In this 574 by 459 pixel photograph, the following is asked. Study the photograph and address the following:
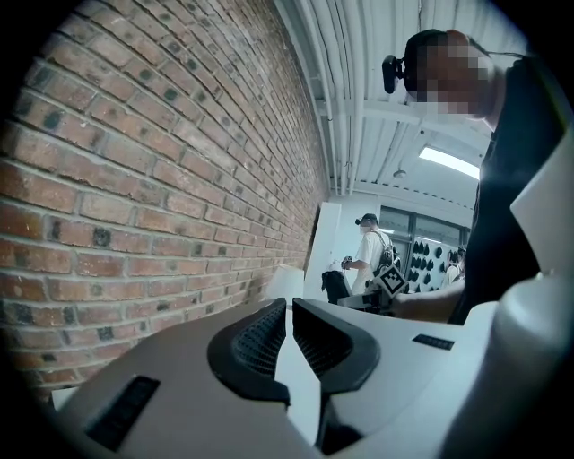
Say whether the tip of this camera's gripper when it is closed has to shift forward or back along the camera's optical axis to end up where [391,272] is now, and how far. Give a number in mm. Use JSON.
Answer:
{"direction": "forward", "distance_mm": 169}

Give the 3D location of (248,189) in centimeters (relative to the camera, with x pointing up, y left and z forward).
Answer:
(17.0, 16.2, 55.5)

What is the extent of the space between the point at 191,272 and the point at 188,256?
55 mm

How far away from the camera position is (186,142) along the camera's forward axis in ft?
0.903

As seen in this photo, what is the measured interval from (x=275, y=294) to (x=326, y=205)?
1.553 m

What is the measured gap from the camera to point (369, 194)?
2775mm

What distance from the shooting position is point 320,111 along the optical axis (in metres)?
1.225

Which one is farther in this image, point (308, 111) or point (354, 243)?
point (354, 243)

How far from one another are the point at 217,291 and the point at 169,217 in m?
0.346

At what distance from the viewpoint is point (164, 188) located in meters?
0.258

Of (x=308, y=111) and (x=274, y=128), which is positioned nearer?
(x=274, y=128)

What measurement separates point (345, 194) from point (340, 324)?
317.5 cm

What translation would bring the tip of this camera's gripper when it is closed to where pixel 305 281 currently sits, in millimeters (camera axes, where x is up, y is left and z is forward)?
(-659, -248, 1668)

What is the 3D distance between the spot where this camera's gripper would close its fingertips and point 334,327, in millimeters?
48

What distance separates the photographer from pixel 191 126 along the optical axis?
0.269 metres

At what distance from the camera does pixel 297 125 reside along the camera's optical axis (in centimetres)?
84.6

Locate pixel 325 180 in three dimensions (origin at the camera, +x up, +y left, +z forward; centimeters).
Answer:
(83.9, -66.1, 220.8)

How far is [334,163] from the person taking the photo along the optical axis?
6.303 feet

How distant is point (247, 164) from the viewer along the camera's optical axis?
0.509 metres

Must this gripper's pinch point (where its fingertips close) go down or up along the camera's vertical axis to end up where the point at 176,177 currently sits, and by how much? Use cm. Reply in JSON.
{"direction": "up", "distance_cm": 18.8}

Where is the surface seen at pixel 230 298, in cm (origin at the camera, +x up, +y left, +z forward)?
(-32.4, 25.8, 56.1)

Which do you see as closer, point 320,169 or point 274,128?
point 274,128

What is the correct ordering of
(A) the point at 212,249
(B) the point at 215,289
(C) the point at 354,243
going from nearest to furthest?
(A) the point at 212,249 < (B) the point at 215,289 < (C) the point at 354,243

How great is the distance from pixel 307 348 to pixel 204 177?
452 mm

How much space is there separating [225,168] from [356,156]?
184.5 cm

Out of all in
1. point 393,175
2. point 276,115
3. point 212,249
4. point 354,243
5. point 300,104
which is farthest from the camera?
point 354,243

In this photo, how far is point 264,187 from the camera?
0.655 metres
